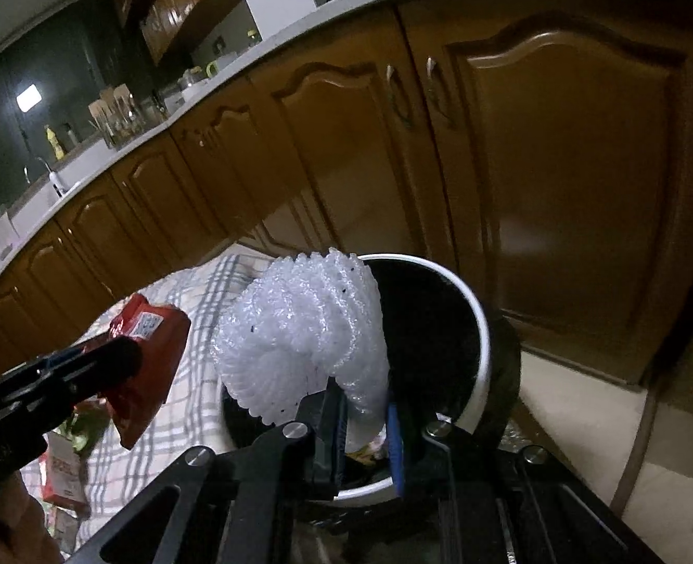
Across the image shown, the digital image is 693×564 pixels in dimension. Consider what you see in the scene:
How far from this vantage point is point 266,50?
1.727 ft

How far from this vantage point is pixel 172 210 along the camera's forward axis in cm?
141.6

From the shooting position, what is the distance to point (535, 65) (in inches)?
10.96

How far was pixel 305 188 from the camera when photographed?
0.839 m

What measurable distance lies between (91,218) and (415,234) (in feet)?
4.740

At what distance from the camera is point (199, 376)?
0.265 m

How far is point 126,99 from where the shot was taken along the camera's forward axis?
4.278ft

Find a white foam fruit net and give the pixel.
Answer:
(303, 334)

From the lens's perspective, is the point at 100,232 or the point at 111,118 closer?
the point at 100,232

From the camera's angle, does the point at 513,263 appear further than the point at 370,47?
Yes

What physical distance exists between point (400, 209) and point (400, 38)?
1.151 ft

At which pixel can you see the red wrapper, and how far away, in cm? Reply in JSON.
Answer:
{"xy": [150, 350], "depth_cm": 13.3}

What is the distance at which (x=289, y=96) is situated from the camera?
2.028 ft

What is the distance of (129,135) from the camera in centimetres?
140.6

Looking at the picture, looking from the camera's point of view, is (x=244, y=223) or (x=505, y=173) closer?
(x=505, y=173)

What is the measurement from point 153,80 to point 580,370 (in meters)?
2.620

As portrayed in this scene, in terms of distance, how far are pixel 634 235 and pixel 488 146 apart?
25.9cm

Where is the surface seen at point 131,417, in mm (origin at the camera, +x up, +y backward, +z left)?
(-70, -129, 114)

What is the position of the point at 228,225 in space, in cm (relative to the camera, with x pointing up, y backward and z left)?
(28.8, -154.0, 60.4)
